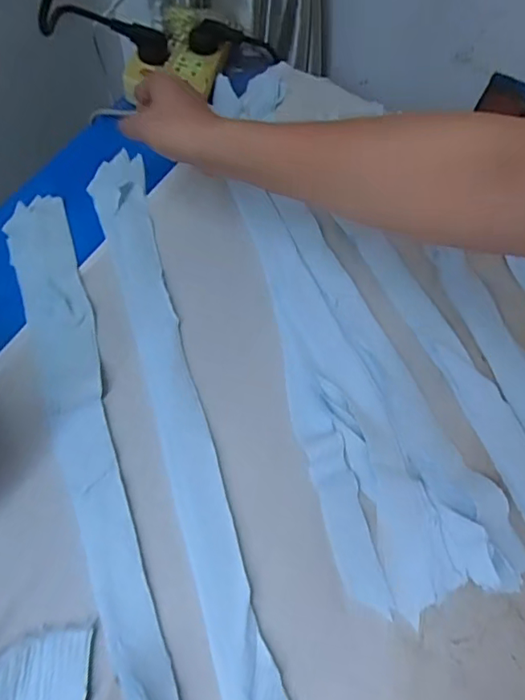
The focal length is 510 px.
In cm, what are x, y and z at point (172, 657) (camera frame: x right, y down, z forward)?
(-6.5, 22.4, 37.3)

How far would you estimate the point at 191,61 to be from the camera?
0.649 metres

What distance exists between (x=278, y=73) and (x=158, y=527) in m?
0.597

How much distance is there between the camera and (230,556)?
404mm

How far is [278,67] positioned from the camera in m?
0.697

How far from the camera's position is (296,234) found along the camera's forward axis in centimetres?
54.4

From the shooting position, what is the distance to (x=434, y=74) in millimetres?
803

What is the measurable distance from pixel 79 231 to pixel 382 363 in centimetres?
34.3

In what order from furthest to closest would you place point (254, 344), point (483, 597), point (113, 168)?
point (113, 168) → point (254, 344) → point (483, 597)

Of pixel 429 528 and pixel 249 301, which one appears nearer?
pixel 429 528

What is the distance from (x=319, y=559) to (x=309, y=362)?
0.169 meters

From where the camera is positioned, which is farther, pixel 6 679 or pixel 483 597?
pixel 483 597

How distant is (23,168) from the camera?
90.4cm

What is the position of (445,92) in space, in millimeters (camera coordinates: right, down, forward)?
(305, -430, 859)

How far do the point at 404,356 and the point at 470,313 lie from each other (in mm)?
87

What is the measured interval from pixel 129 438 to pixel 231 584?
0.480ft

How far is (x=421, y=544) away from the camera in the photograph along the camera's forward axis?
0.414 m

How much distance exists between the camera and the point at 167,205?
1.891 ft

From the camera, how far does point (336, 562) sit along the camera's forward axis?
1.345ft

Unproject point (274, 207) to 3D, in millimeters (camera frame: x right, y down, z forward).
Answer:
(13, -155, 557)

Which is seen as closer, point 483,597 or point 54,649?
point 54,649

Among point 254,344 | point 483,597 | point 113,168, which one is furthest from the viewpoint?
point 113,168

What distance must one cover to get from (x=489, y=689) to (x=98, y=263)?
0.498 metres
